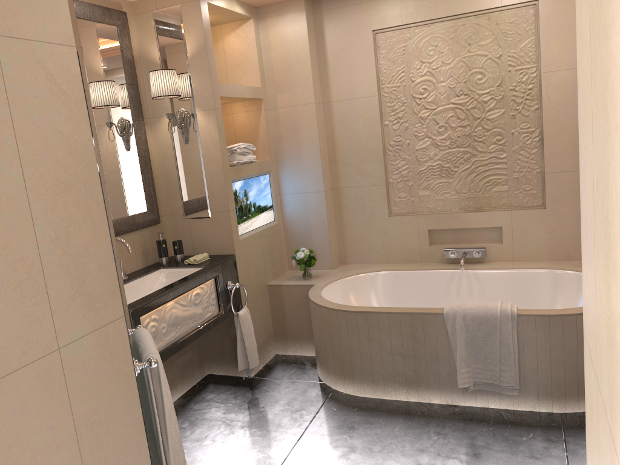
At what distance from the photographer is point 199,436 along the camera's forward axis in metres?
2.95

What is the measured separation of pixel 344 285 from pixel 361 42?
1730 mm

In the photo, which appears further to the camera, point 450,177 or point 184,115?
point 450,177

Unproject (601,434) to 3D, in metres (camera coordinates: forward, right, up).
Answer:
(0.72, 0.39, -0.27)

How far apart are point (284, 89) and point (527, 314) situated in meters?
2.28

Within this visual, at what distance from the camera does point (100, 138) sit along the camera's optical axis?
3.05 metres

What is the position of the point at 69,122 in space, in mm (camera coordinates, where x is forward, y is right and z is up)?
(1177, -528, 241)

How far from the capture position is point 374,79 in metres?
3.82

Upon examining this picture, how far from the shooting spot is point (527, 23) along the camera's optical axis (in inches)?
135

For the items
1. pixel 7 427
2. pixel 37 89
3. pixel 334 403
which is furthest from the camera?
pixel 334 403

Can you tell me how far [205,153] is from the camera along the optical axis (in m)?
3.40

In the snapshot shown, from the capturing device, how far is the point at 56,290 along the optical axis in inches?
44.4

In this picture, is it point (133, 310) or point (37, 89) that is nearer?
point (37, 89)

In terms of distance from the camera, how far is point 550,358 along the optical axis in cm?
273

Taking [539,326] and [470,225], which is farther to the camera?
[470,225]

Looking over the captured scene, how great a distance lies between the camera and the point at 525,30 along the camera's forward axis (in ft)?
11.3

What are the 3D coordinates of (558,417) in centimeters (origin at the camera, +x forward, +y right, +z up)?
(274, 127, -94)

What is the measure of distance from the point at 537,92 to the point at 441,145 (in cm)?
69

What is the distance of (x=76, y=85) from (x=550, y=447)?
248cm

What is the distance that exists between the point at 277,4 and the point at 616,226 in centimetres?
370

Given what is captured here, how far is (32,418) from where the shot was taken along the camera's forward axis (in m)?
1.06

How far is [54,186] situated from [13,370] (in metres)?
0.38

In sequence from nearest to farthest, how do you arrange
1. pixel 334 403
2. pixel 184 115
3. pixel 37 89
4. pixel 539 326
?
1. pixel 37 89
2. pixel 539 326
3. pixel 334 403
4. pixel 184 115
